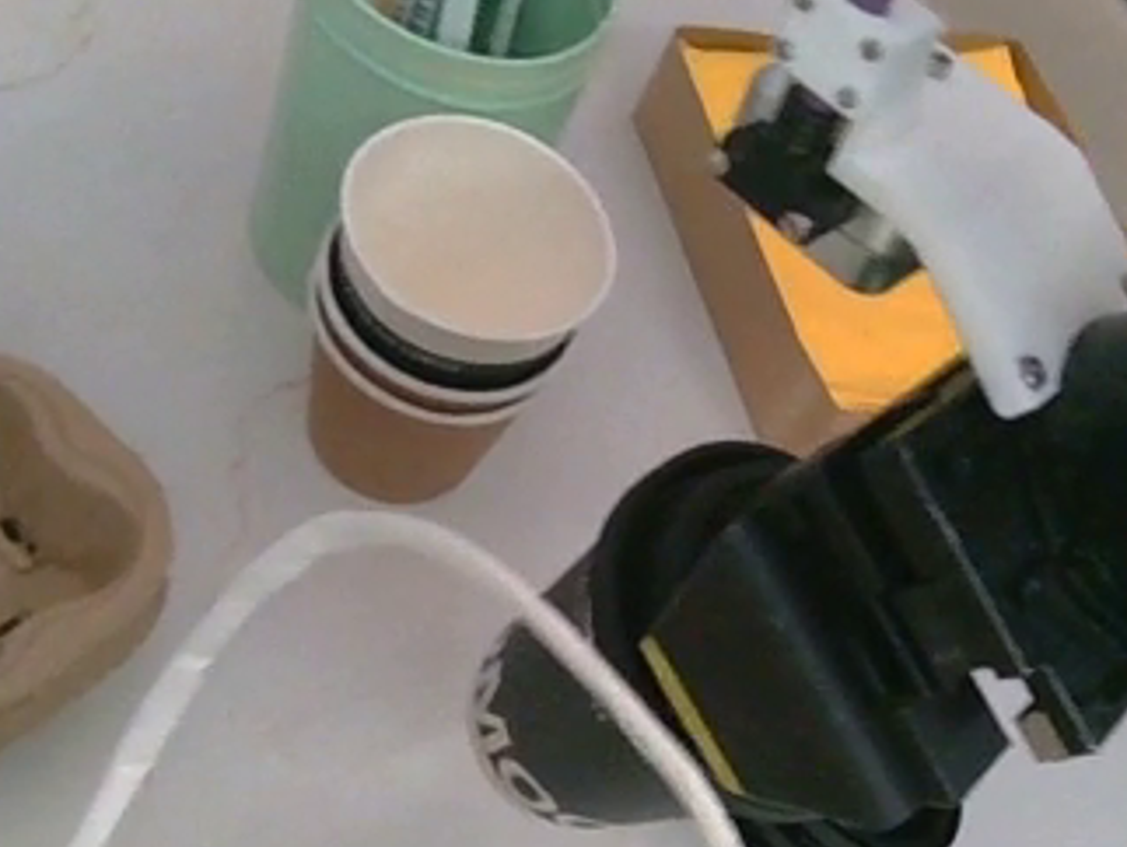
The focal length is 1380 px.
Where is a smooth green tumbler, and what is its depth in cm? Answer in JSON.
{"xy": [358, 71], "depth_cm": 44.1}
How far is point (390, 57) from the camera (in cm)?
43.2
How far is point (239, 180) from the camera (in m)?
0.57
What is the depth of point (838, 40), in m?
0.22
